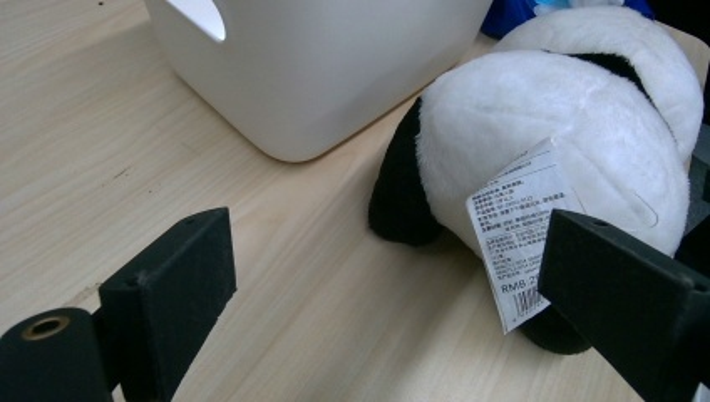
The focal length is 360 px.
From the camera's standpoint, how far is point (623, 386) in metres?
0.21

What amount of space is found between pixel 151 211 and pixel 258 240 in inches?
2.81

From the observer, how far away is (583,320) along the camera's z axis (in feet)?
0.27

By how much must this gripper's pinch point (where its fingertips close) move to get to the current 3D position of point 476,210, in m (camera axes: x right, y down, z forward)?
(0.035, -0.003, 0.023)

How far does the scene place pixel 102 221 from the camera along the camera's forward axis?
223 mm

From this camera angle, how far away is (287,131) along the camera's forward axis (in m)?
0.22

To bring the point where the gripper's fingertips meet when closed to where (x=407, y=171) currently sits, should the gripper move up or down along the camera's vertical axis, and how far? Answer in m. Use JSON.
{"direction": "up", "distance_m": 0.022}

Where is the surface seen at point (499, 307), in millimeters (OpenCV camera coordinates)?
(56, 41, 138)

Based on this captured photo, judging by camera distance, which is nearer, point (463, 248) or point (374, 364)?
point (374, 364)

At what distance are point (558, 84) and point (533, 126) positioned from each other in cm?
2.5

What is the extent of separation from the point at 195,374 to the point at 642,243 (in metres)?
0.20

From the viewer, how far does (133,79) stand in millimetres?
293

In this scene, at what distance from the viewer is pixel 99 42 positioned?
1.024ft

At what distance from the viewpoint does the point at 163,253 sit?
7.1 cm

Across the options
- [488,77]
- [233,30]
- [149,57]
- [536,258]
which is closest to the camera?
[536,258]

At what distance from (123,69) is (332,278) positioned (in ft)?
0.82

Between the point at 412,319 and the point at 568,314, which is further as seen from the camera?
the point at 412,319

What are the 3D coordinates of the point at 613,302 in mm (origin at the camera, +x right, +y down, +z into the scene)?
(54, 21, 74)

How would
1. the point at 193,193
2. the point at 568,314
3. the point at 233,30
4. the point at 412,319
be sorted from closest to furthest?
the point at 568,314
the point at 233,30
the point at 412,319
the point at 193,193

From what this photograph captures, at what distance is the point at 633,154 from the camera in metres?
0.14

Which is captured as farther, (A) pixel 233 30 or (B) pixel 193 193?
(B) pixel 193 193

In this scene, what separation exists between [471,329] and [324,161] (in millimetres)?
150

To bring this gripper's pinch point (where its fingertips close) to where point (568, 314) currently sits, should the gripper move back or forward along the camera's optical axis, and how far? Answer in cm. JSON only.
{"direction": "back", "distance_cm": 2.5}

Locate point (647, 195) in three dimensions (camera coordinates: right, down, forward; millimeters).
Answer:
(109, -2, 134)

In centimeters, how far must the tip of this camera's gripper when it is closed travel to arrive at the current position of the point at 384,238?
12.9

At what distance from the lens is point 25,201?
223 mm

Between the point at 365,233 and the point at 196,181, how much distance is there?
0.12 metres
